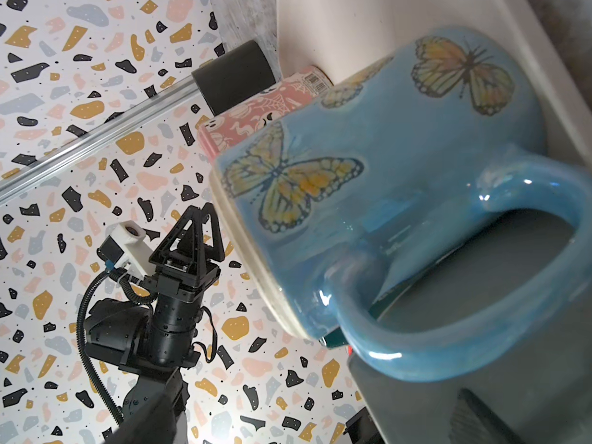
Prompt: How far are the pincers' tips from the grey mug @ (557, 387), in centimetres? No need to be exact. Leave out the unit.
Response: 7

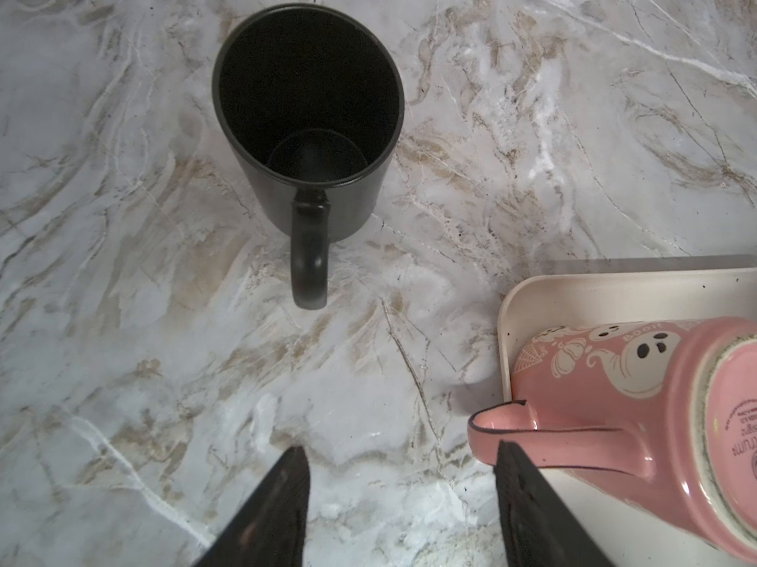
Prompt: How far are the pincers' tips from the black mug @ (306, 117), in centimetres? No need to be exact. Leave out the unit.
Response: 20

